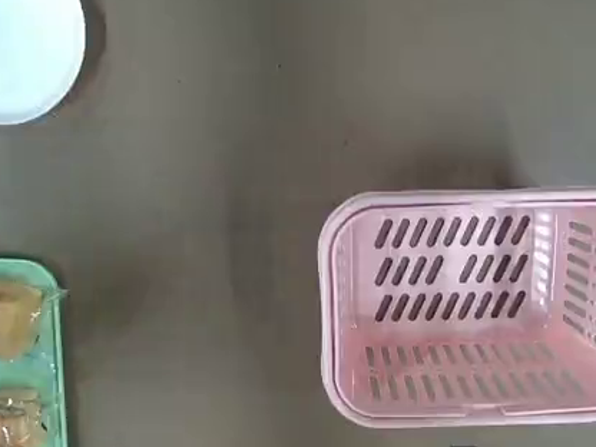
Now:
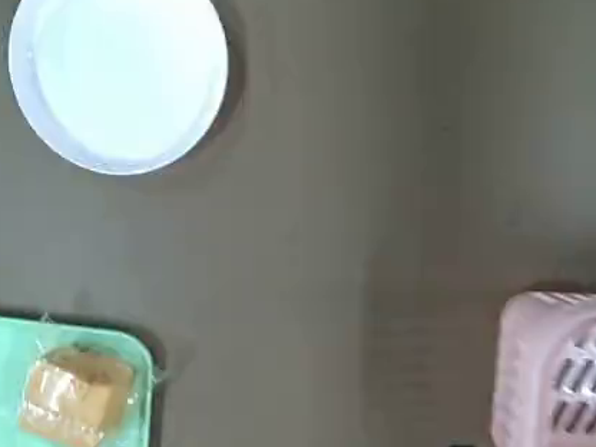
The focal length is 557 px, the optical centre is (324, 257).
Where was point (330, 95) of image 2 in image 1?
[177, 44]
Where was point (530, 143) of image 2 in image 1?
[350, 75]
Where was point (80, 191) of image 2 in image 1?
out of view
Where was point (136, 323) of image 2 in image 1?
[39, 251]
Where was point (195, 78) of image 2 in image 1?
[61, 37]
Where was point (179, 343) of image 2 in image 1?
[76, 265]
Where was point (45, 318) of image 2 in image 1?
out of view
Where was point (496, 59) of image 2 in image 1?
[314, 4]
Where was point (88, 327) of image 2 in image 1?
out of view
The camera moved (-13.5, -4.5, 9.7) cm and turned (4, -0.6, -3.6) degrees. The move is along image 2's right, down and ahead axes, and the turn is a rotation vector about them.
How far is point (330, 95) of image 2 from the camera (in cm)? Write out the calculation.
Match in image 1: (177, 44)
Lens distortion: small
With the camera's turn undone = (177, 44) rotated by (-4, 0.6, 3.6) degrees = (199, 80)
Disparity in x = 199 - 330 = -131 px
Pixels from centre = 199 - 324 = -125 px
Depth = (focal length · move right - pixels from centre · move ahead) / disparity = (557 · (-13.5) - (-125) · 9.7) / (-131) = (-7519.5 - (-1212.5)) / (-131) = -6307 / (-131) = 48.1 cm
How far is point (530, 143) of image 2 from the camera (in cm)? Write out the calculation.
Match in image 1: (350, 75)
Lens distortion: small
With the camera's turn undone = (350, 75) rotated by (-4, 0.6, 3.6) degrees = (365, 119)
Disparity in x = 365 - 530 = -165 px
Pixels from centre = 365 - 324 = 41 px
Depth = (focal length · move right - pixels from centre · move ahead) / disparity = (557 · (-13.5) - 41 · 9.7) / (-165) = (-7519.5 - 397.7) / (-165) = -7917.2 / (-165) = 48.0 cm
